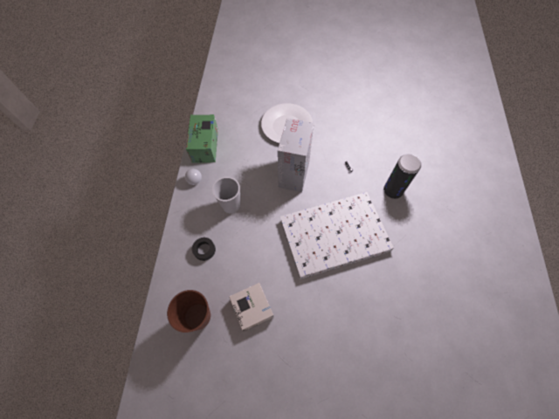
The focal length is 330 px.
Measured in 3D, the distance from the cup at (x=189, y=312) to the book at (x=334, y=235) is 38.2 centimeters.
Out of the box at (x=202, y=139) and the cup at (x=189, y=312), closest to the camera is the cup.
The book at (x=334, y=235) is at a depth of 80.6 centimeters.
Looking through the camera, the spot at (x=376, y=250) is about 78.8 centimeters away.
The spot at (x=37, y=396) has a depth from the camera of 138.7 centimeters.
